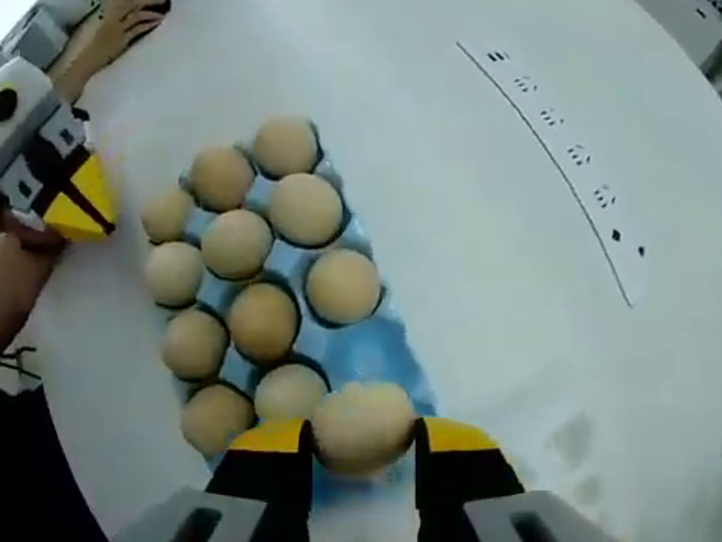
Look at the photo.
In this image, the depth of the surface at [387, 179] is roughly 0.18 metres.
The surface at [132, 457] is at a depth of 0.16 metres.
When the surface at [231, 75] and the surface at [510, 185] are compared by distance to the camera, the closer is the surface at [510, 185].
Looking at the surface at [495, 208] and the surface at [232, 23], the camera sits closer to the surface at [495, 208].
As the crow flies, the surface at [510, 185] to the surface at [495, 208] is 0.02 metres.
